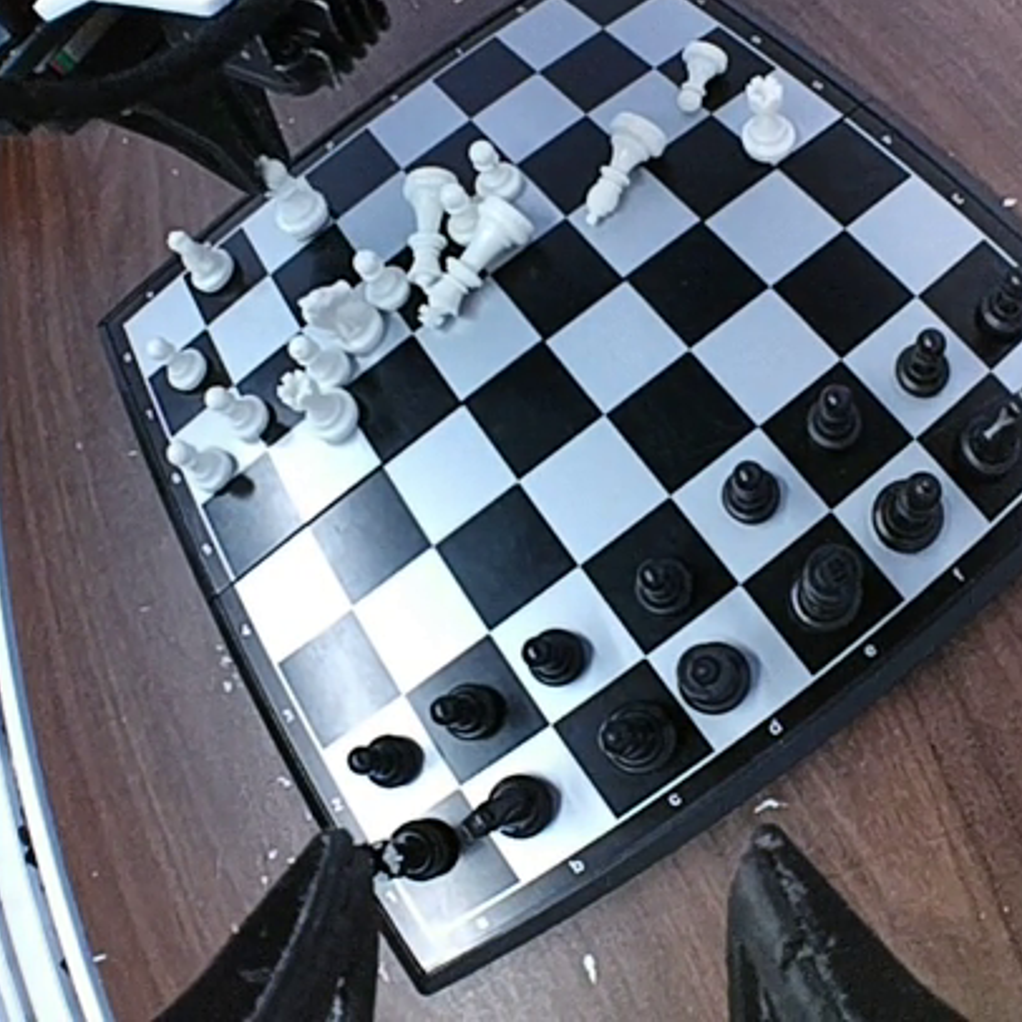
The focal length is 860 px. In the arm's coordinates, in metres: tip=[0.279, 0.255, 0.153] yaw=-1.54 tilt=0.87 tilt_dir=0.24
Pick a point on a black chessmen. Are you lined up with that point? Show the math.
Black chessmen: at (909, 512)
Going straight down, the gripper lands at: (667, 816)
Error right in the picture ~ 0.067 m
Error up in the picture ~ 0.069 m
Picture right, in the arm's axes = (cos(yaw), sin(yaw)) = (cos(-1.54), sin(-1.54)) = (0.031, -1.000)
Picture up, in the arm's axes = (-sin(yaw), cos(yaw)) = (1.000, 0.031)
Move = error right * picture right + error up * picture up = 0.067 * (0.031, -1.000) + 0.069 * (1.000, 0.031) = (0.071, -0.065) m
Goal = tip + move = (0.279, 0.255) + (0.071, -0.065) = (0.350, 0.190) m
Distance to move = sqrt(0.071**2 + (-0.065)**2) = 0.096 m
Lined up (within 0.02 m)? 0.096 >= 0.02, so no
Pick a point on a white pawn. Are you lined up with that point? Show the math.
White pawn: at (769, 134)
Going straight down, the gripper lands at: (667, 816)
Error right in the picture ~ 0.050 m
Error up in the picture ~ 0.200 m
Picture right, in the arm's axes = (cos(yaw), sin(yaw)) = (cos(-1.54), sin(-1.54)) = (0.031, -1.000)
Picture up, in the arm's axes = (-sin(yaw), cos(yaw)) = (1.000, 0.031)
Move = error right * picture right + error up * picture up = 0.050 * (0.031, -1.000) + 0.200 * (1.000, 0.031) = (0.202, -0.044) m
Goal = tip + move = (0.279, 0.255) + (0.202, -0.044) = (0.481, 0.211) m
Distance to move = sqrt(0.202**2 + (-0.044)**2) = 0.207 m
Lined up (within 0.02 m)? 0.207 >= 0.02, so no
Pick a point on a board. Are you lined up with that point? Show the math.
Board: at (552, 441)
Going straight down, the gripper lands at: (667, 816)
Error right in the picture ~ -0.027 m
Error up in the picture ~ 0.107 m
Picture right, in the arm's axes = (cos(yaw), sin(yaw)) = (cos(-1.54), sin(-1.54)) = (0.031, -1.000)
Picture up, in the arm's axes = (-sin(yaw), cos(yaw)) = (1.000, 0.031)
Move = error right * picture right + error up * picture up = -0.027 * (0.031, -1.000) + 0.107 * (1.000, 0.031) = (0.106, 0.030) m
Goal = tip + move = (0.279, 0.255) + (0.106, 0.030) = (0.385, 0.285) m
Distance to move = sqrt(0.106**2 + 0.030**2) = 0.110 m
Lined up (within 0.02 m)? 0.110 >= 0.02, so no
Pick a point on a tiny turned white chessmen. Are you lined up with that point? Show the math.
Tiny turned white chessmen: at (703, 59)
Going straight down, the gripper lands at: (667, 816)
Error right in the picture ~ 0.034 m
Error up in the picture ~ 0.234 m
Picture right, in the arm's axes = (cos(yaw), sin(yaw)) = (cos(-1.54), sin(-1.54)) = (0.031, -1.000)
Picture up, in the arm's axes = (-sin(yaw), cos(yaw)) = (1.000, 0.031)
Move = error right * picture right + error up * picture up = 0.034 * (0.031, -1.000) + 0.234 * (1.000, 0.031) = (0.235, -0.027) m
Goal = tip + move = (0.279, 0.255) + (0.235, -0.027) = (0.514, 0.228) m
Distance to move = sqrt(0.235**2 + (-0.027)**2) = 0.237 m
Lined up (within 0.02 m)? 0.237 >= 0.02, so no
